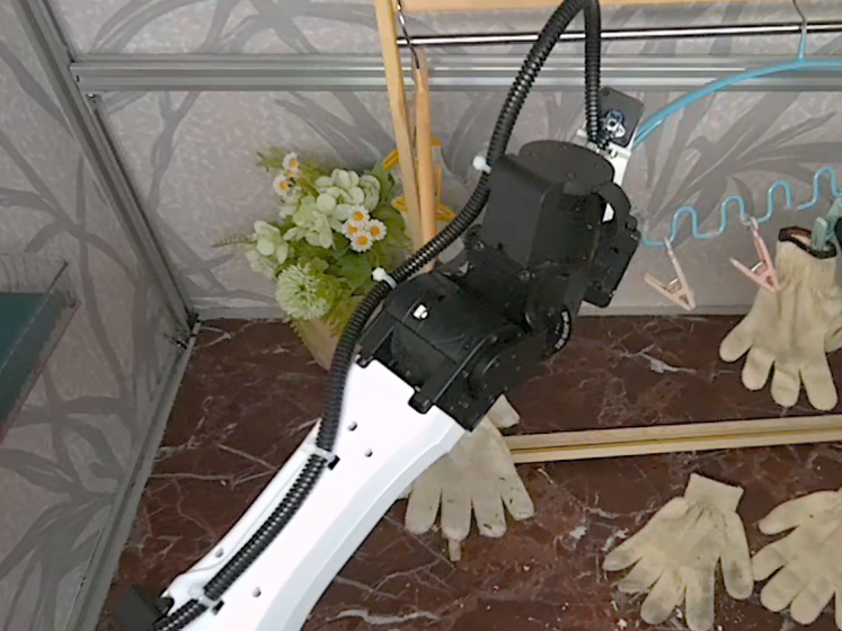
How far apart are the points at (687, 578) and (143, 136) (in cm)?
85.8
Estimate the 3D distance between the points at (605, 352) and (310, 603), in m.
0.77
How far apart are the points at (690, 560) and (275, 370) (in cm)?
63.1
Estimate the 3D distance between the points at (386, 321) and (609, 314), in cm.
79.1
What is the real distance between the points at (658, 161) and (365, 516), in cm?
75.9
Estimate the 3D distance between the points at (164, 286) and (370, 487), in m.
0.88
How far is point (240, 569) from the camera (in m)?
0.43
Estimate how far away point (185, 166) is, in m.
1.08
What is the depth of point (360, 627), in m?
0.93
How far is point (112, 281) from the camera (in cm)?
110.1
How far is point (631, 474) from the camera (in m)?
1.06
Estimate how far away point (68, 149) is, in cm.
99.1
